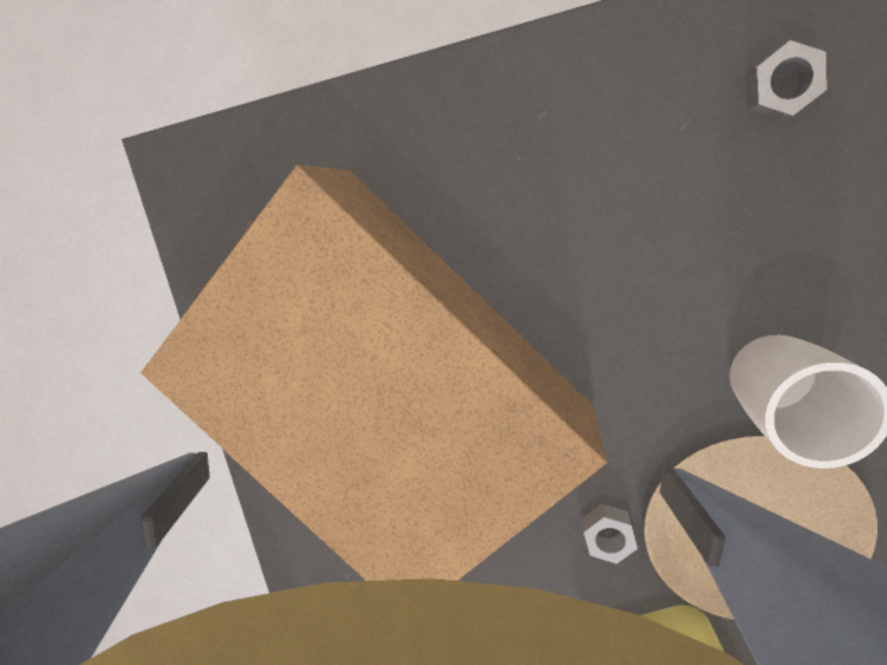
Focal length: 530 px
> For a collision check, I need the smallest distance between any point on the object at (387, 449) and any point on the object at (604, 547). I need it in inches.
2
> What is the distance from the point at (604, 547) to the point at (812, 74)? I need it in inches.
12
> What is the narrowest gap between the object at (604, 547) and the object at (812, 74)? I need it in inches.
10
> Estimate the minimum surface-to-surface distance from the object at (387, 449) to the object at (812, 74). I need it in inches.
7
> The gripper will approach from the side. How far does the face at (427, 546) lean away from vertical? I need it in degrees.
90
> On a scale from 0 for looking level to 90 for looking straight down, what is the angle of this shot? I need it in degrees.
72
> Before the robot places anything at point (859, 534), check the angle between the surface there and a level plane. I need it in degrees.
33
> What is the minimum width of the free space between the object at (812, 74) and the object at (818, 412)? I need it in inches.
5
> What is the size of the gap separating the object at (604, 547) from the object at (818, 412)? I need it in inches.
4
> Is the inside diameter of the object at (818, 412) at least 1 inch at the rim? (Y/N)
Y
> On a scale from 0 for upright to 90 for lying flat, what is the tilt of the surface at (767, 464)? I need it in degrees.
90
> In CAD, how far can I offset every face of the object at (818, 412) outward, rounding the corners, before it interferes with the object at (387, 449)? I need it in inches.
3
